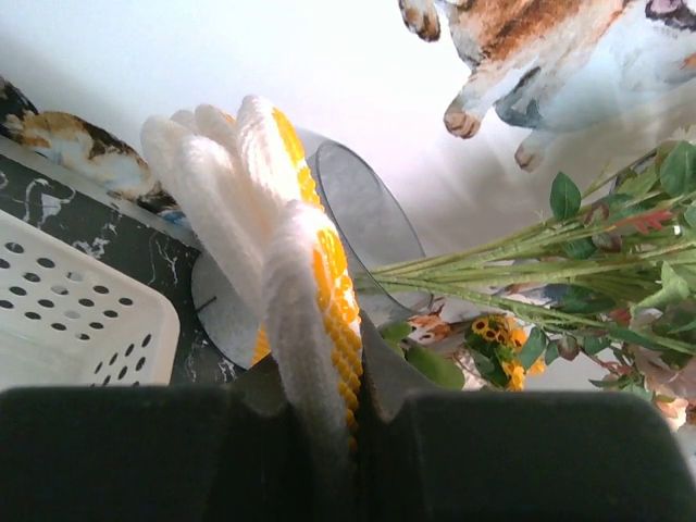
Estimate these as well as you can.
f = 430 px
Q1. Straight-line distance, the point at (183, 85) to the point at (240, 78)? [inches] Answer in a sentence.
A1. As the crow flies, the point at (183, 85) to the point at (240, 78) is 1.7 in.

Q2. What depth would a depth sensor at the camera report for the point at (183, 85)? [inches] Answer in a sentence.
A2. The point at (183, 85) sits 12.6 in from the camera.

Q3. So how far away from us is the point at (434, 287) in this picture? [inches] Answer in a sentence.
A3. Relative to the camera, the point at (434, 287) sits at a depth of 14.9 in.

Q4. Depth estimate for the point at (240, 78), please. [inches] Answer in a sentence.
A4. The point at (240, 78) lies at roughly 12.8 in from the camera.

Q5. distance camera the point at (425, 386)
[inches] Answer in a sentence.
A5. The point at (425, 386) sits 3.2 in from the camera.

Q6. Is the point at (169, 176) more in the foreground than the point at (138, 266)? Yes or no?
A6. Yes

